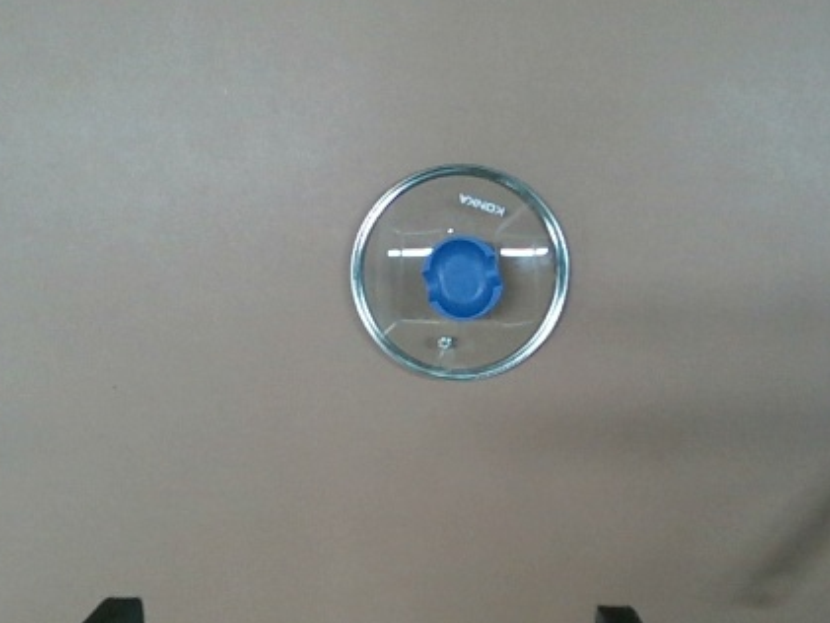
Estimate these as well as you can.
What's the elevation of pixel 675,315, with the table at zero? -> 0.0 inches
